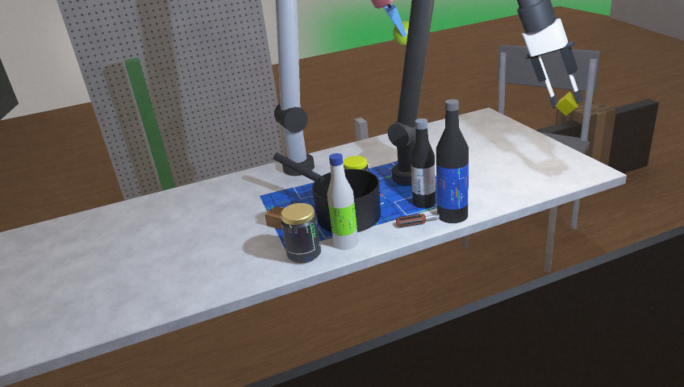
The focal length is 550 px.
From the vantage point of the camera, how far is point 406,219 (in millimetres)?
1345

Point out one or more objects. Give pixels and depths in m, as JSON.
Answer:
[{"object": "screwdriver", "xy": [414, 219], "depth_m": 1.346}, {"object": "bottle", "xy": [423, 168], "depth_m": 1.367}]

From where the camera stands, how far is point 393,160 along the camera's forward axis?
5.554ft

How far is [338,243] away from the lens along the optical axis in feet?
4.246

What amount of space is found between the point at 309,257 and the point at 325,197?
24.8 centimetres

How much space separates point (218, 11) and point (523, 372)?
7.129 ft

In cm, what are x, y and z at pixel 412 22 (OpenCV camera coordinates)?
(16.8, -40.7, 131.2)

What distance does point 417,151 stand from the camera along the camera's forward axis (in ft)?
4.456

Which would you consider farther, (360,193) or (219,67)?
(219,67)

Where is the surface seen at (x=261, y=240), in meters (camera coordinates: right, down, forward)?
(-0.200, 0.118, 1.370)

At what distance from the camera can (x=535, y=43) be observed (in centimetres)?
113.0

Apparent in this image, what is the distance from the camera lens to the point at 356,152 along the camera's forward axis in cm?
176.7

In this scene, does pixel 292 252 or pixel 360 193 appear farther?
pixel 360 193

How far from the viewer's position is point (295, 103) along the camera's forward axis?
158.1 cm

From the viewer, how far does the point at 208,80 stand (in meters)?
2.718

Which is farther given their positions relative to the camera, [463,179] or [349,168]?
[349,168]

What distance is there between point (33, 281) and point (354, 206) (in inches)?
31.10

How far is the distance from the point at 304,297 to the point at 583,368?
1.434 m
